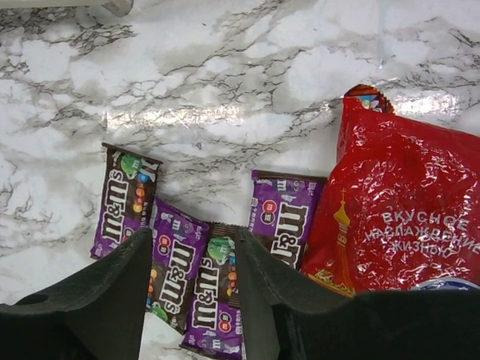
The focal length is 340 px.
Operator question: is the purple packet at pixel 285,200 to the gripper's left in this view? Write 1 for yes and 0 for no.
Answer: 0
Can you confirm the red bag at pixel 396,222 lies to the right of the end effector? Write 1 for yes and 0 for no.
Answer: 1
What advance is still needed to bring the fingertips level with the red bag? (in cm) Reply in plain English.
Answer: I'd say 4.9 cm.
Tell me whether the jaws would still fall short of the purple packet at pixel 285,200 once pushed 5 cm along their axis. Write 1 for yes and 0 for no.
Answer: 1
